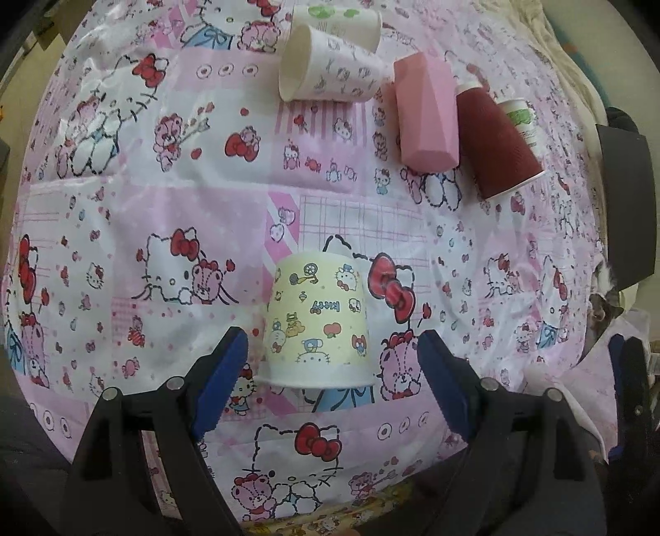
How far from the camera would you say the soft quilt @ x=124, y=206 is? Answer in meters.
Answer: Looking through the camera, the soft quilt @ x=124, y=206 is about 0.14m away.
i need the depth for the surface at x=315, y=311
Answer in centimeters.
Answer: In this image, the depth of the surface at x=315, y=311 is roughly 12cm.
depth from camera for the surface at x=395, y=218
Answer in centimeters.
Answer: The surface at x=395, y=218 is at a depth of 21cm.
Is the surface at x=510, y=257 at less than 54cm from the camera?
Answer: yes
